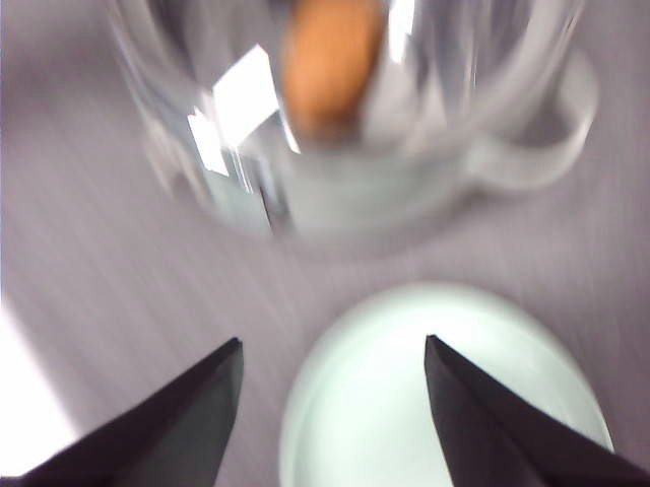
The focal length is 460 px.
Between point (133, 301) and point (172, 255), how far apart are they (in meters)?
0.04

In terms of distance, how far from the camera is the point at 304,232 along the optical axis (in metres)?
0.28

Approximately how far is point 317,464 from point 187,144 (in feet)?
0.68

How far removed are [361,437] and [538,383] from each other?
0.12 m

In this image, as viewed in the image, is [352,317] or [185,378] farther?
[352,317]

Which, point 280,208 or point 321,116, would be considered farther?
point 321,116

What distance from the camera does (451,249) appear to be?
0.34 meters

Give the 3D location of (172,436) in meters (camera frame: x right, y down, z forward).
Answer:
(-0.028, 0.034, 0.080)

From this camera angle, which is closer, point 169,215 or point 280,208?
point 280,208

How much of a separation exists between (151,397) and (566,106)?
0.24 m

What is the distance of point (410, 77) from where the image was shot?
344 millimetres

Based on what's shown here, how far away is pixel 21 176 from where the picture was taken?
0.35 meters

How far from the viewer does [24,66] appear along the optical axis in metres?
0.38

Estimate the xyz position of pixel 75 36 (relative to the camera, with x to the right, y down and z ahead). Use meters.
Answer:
(-0.215, -0.172, 0.383)

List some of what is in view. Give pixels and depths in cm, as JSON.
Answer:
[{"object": "potato", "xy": [327, 56], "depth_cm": 26.6}, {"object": "plate", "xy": [391, 391], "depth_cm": 30.8}]

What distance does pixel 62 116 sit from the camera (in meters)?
0.36

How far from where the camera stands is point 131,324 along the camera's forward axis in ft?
1.05

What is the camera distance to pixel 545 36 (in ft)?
0.77
